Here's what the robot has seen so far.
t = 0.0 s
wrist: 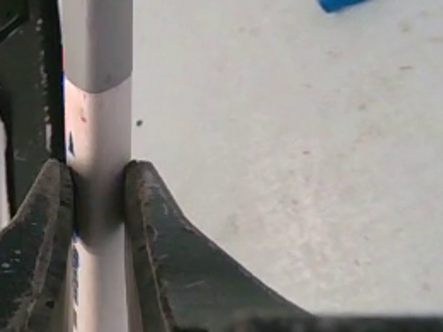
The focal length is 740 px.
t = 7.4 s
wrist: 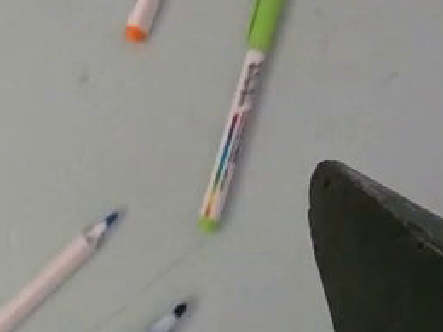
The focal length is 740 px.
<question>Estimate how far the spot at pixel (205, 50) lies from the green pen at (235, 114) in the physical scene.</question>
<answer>The direct distance between the green pen at (235, 114) and the spot at pixel (205, 50) works out to 4.0 centimetres.</answer>
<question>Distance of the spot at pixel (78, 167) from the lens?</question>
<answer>From the viewpoint of this photo, the spot at pixel (78, 167) is 39.7 centimetres away.</answer>
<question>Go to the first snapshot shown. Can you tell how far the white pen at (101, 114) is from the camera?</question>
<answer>The white pen at (101, 114) has a depth from the camera of 12.6 centimetres.</answer>
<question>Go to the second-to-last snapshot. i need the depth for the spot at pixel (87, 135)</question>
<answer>Along the camera's viewing axis, the spot at pixel (87, 135) is 12.8 centimetres out.</answer>
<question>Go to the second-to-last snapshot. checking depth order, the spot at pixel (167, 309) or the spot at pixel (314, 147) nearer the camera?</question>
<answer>Of the spot at pixel (314, 147) and the spot at pixel (167, 309), the one nearer the lens is the spot at pixel (167, 309).</answer>
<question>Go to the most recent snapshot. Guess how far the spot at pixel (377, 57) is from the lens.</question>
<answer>The distance between the lens and the spot at pixel (377, 57) is 40.7 centimetres.</answer>
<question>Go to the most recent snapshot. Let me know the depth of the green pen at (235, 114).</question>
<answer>In camera coordinates, the green pen at (235, 114) has a depth of 39.6 centimetres.</answer>
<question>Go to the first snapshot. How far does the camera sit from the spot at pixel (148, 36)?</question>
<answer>The camera is separated from the spot at pixel (148, 36) by 47.2 centimetres.</answer>
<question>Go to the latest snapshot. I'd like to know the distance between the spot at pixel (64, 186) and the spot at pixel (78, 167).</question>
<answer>The Euclidean distance from the spot at pixel (64, 186) to the spot at pixel (78, 167) measures 1.3 centimetres.</answer>
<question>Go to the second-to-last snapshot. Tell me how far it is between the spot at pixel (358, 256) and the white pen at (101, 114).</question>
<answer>The spot at pixel (358, 256) and the white pen at (101, 114) sit about 24.5 centimetres from each other.</answer>
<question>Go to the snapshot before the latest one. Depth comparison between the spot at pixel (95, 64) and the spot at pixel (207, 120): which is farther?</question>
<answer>Between the spot at pixel (95, 64) and the spot at pixel (207, 120), the more distant from the lens is the spot at pixel (207, 120).</answer>
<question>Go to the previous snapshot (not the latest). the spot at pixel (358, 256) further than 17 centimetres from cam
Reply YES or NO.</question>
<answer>YES</answer>
